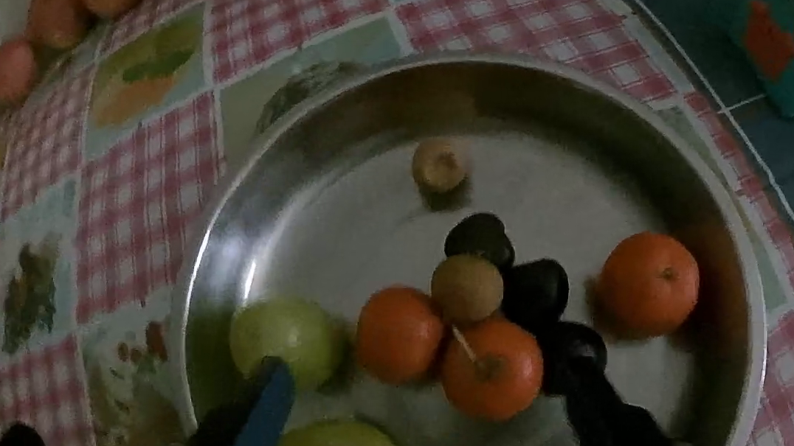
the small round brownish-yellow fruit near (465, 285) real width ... 2.5 cm
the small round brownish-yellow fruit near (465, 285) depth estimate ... 15.0 cm
